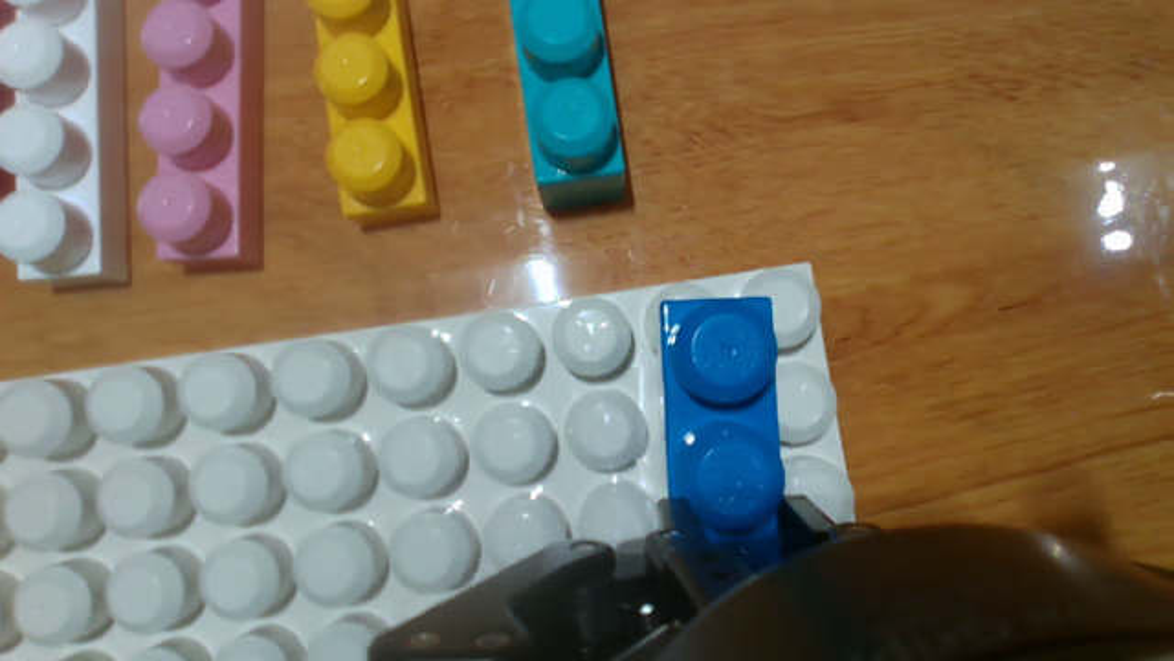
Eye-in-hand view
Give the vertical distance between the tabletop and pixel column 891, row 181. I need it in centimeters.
Its height is 0.0cm.
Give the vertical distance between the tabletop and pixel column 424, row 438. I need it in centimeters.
It's 3.3cm up.
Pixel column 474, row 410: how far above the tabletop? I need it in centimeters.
It's 2.4cm up.
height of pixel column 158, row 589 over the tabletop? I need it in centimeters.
Its height is 3.6cm.
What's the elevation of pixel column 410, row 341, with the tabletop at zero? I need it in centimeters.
Its height is 3.7cm.
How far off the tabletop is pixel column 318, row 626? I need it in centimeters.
It's 2.3cm up.
